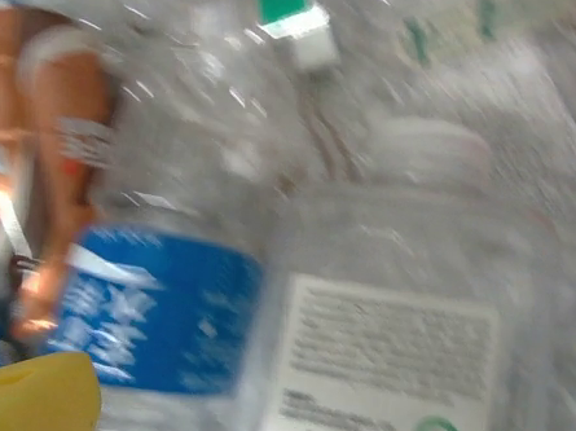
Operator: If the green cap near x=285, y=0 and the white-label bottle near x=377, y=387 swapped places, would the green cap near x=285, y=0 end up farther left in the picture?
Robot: no
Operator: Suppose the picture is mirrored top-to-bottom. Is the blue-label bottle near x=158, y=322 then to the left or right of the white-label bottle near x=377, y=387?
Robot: left
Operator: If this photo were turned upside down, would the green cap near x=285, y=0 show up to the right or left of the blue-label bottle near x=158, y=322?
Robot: left
